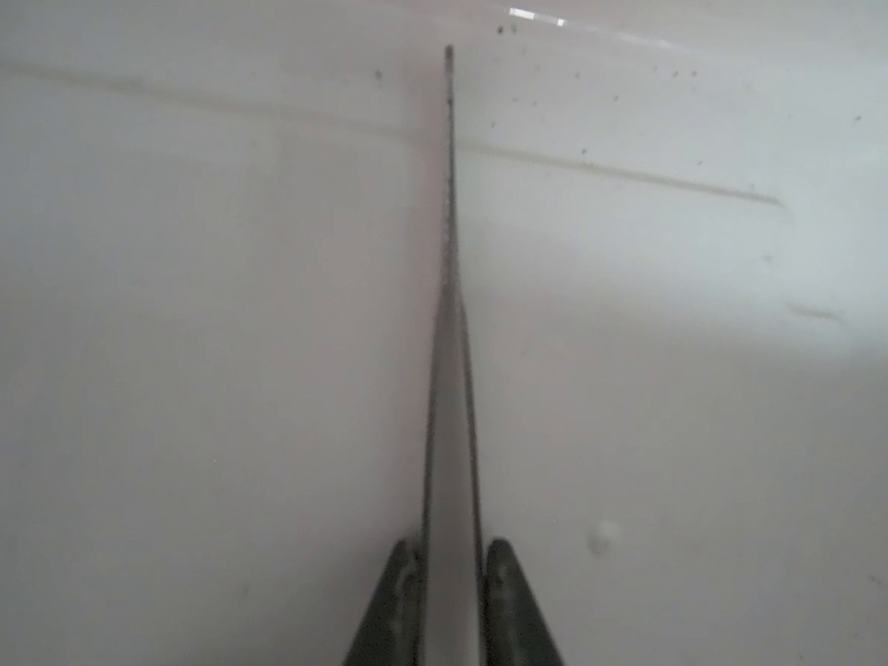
(1) Tell me how the hand must move, in its own frame, to be at the metal tweezers at [450, 296]. (Unit: inches)
Solution: 0.0 inches right, 1.7 inches up, 0.7 inches forward
